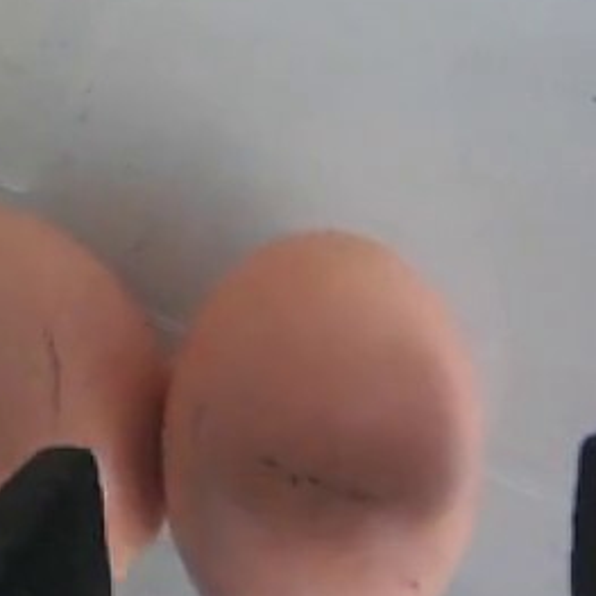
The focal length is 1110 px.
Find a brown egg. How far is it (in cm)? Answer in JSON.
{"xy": [322, 420], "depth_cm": 13.4}
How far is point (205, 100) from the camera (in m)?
0.179
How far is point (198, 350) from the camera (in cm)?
14.6
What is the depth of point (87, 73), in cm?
18.3
